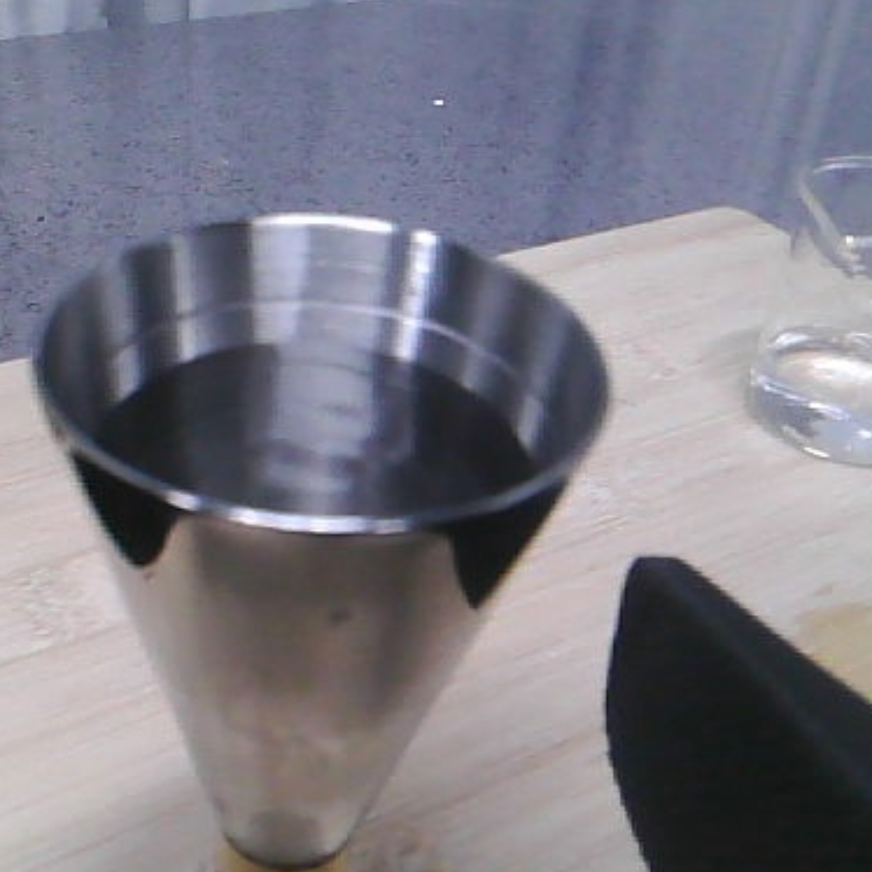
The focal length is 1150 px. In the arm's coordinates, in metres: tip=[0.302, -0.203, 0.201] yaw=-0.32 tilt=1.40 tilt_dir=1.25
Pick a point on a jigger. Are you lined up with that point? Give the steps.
Jigger: pixel (325, 418)
Spot straight below the gripper: (289, 627)
Gap right in the picture ~ 0.002 m
Gap up in the picture ~ 0.007 m
Picture right, in the arm's axes = (cos(yaw), sin(yaw)) = (cos(-0.32), sin(-0.32)) = (0.949, -0.315)
Picture up, in the arm's axes = (-sin(yaw), cos(yaw)) = (0.315, 0.949)
Move = gap right * picture right + gap up * picture up = 0.002 * (0.949, -0.315) + 0.007 * (0.315, 0.949) = (0.004, 0.006) m
Goal = tip + move = (0.302, -0.203) + (0.004, 0.006) = (0.306, -0.197) m
Distance to move = sqrt(0.004**2 + 0.006**2) = 0.007 m
Lined up (within 0.02 m)? 0.007 < 0.02, so yes
